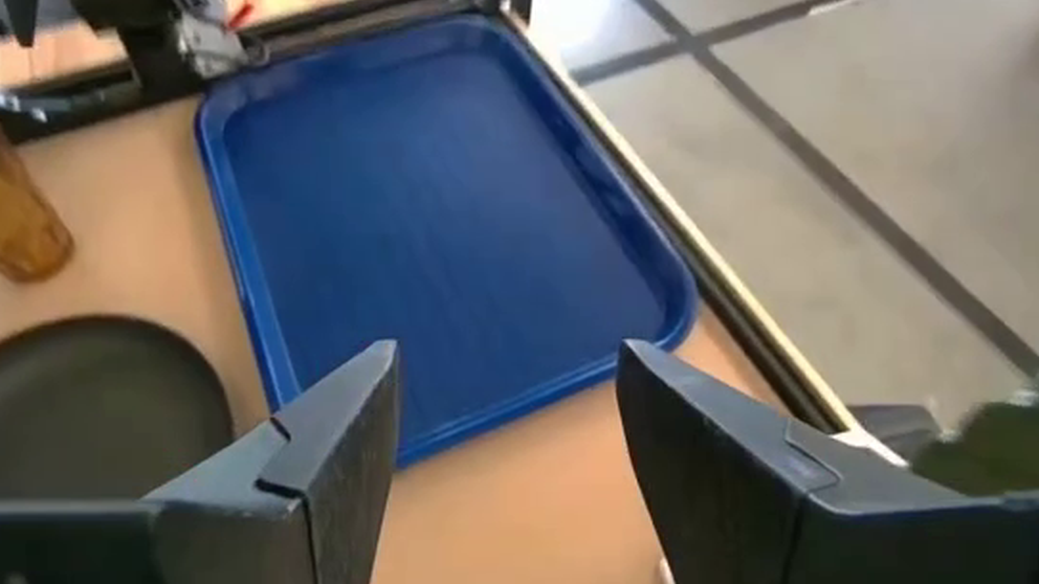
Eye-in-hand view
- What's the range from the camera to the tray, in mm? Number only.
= 582
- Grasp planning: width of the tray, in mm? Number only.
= 361
